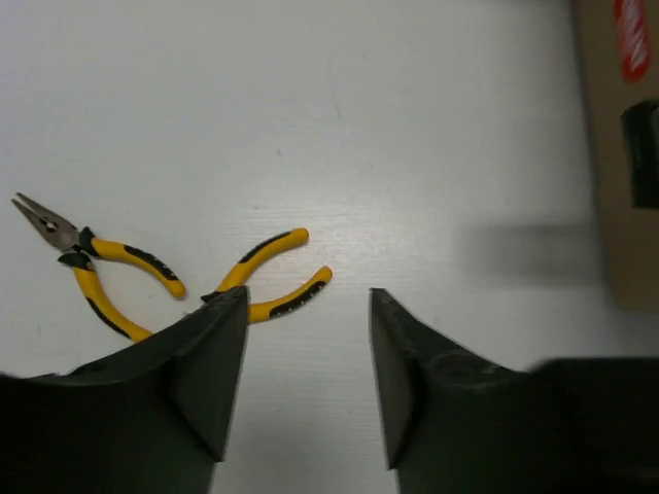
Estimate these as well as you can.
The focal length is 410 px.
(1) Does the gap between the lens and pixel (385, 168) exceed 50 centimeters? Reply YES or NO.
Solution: NO
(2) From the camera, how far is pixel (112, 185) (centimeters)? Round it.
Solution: 34
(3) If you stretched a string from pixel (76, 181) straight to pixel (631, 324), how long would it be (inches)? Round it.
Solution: 19
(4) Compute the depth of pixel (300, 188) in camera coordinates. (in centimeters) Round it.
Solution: 34
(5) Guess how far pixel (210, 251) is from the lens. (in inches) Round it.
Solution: 13
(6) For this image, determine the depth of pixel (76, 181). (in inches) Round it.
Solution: 13
